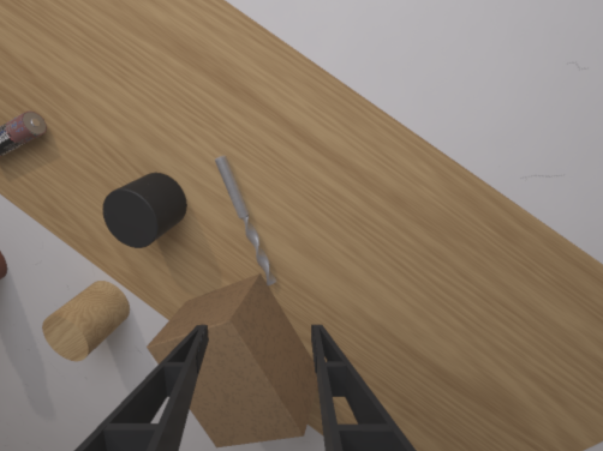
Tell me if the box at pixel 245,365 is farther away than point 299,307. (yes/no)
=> no
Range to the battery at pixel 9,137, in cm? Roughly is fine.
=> 26 cm
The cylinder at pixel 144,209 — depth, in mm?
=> 232 mm
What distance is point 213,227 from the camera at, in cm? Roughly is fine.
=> 27 cm
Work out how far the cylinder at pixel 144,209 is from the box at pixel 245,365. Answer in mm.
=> 115 mm
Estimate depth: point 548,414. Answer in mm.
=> 266 mm
